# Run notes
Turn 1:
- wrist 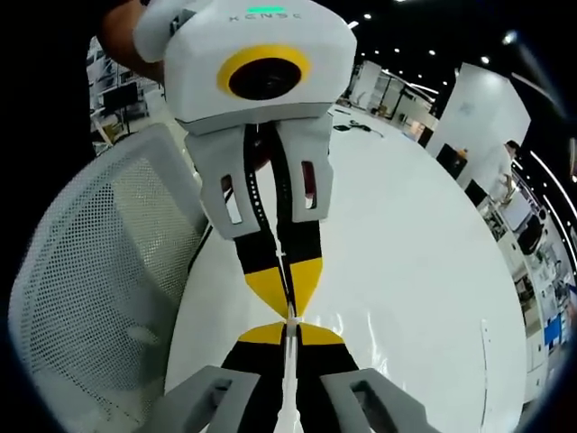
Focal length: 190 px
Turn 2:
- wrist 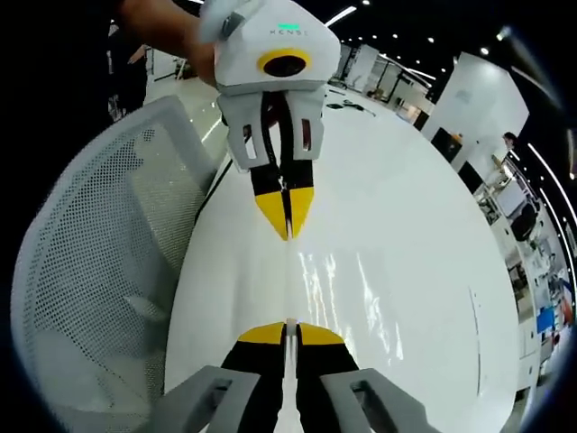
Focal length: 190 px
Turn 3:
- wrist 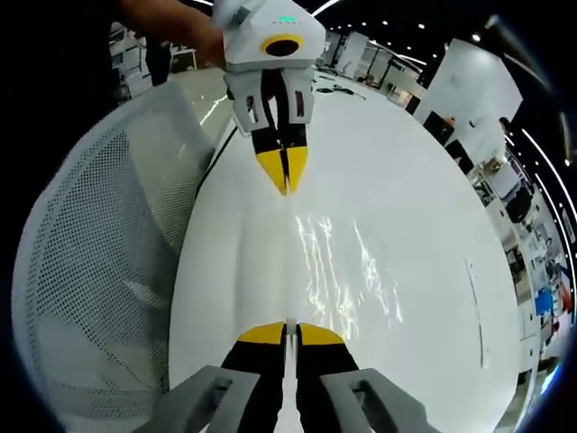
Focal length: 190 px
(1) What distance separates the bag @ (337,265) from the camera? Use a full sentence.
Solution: Looking through the camera, the bag @ (337,265) is about 240 millimeters away.
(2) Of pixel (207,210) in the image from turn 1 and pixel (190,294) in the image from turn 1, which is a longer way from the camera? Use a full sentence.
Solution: Of the two, pixel (207,210) in the image from turn 1 and pixel (190,294) in the image from turn 1, the farther is pixel (190,294) in the image from turn 1.
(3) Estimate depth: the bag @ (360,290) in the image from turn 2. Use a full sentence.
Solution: From the lens, the bag @ (360,290) in the image from turn 2 is about 240 millimeters away.
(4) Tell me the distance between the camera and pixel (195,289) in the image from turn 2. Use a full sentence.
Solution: The distance from the camera to pixel (195,289) in the image from turn 2 is 190 millimeters.
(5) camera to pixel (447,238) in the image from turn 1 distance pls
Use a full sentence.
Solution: In camera coordinates, pixel (447,238) in the image from turn 1 has a depth of 397 millimeters.
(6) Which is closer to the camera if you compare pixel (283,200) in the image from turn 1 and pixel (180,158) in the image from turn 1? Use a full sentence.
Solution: When pixel (283,200) in the image from turn 1 and pixel (180,158) in the image from turn 1 are compared by distance to the camera, the closer is pixel (283,200) in the image from turn 1.
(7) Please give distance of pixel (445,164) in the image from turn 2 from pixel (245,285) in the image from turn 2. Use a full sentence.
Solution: Between pixel (445,164) in the image from turn 2 and pixel (245,285) in the image from turn 2, the distance is 1263 millimeters.
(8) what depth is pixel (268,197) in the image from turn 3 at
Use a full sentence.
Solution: Pixel (268,197) in the image from turn 3 is at a depth of 273 millimeters.
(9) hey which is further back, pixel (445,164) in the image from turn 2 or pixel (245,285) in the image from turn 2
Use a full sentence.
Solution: Between pixel (445,164) in the image from turn 2 and pixel (245,285) in the image from turn 2, the greater distance from the camera belongs to pixel (445,164) in the image from turn 2.
